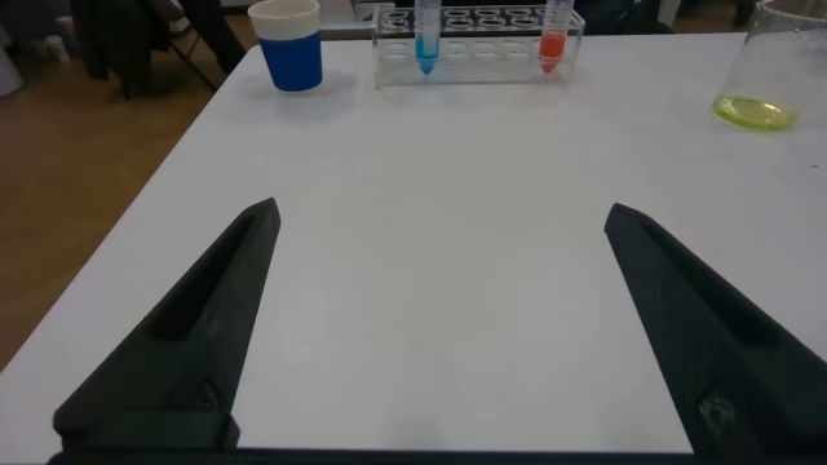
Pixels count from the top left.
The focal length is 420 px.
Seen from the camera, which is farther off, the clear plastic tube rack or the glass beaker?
clear plastic tube rack

